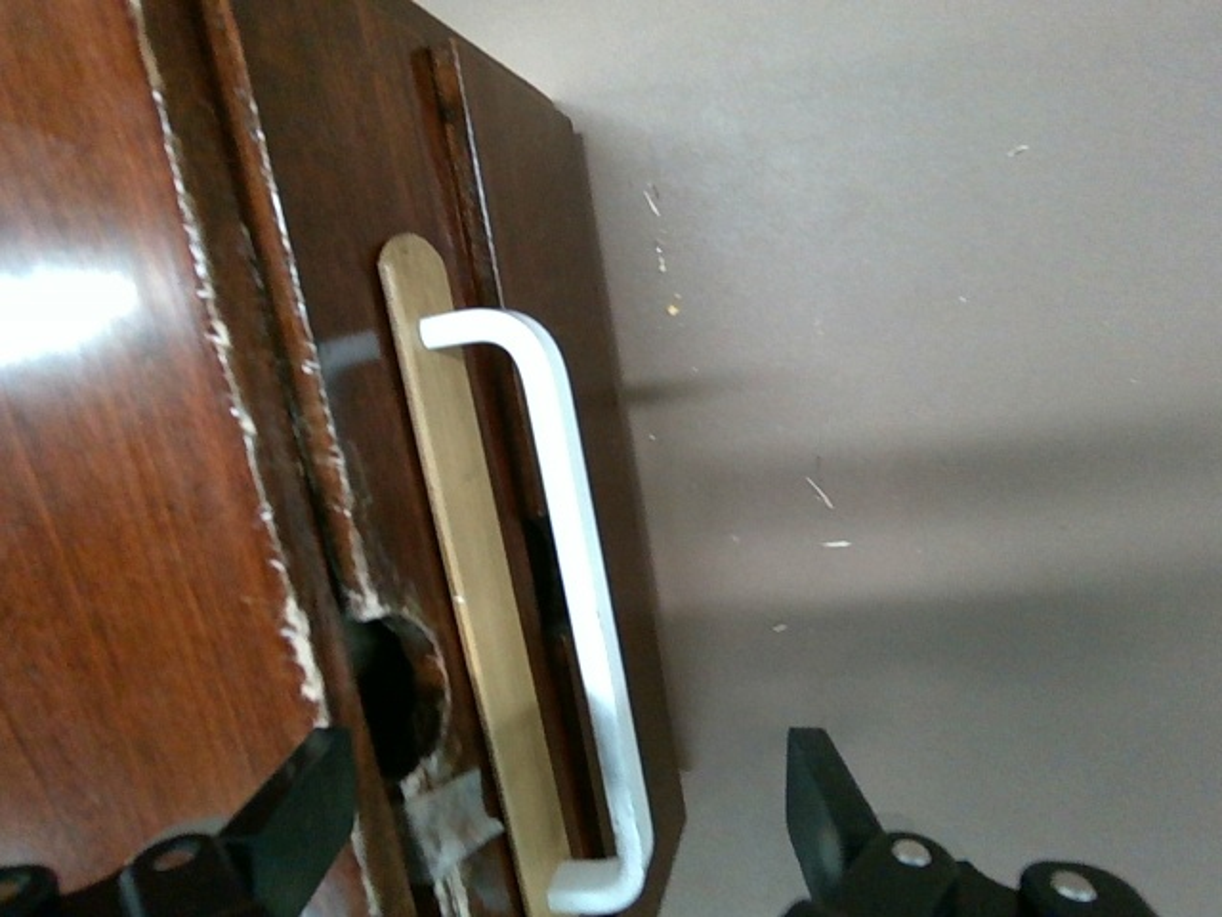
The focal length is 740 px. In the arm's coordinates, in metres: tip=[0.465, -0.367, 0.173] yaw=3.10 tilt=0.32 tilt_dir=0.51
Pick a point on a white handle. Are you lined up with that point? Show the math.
White handle: pixel (587, 887)
Going straight down, the gripper lands at: (600, 692)
Offset right in the image ~ -0.004 m
Offset up in the image ~ -0.060 m
Image right, in the arm's axes = (cos(yaw), sin(yaw)) = (cos(3.10), sin(3.10)) = (-0.999, 0.042)
Image up, in the arm's axes = (-sin(yaw), cos(yaw)) = (-0.042, -0.999)
Move = offset right * image right + offset up * image up = -0.004 * (-0.999, 0.042) + (-0.060) * (-0.042, -0.999) = (0.007, 0.060) m
Goal = tip + move = (0.465, -0.367) + (0.007, 0.060) = (0.472, -0.307) m
Length of the move = sqrt(0.007**2 + 0.060**2) = 0.060 m
Lined up (within 0.02 m)? 0.060 >= 0.02, so no
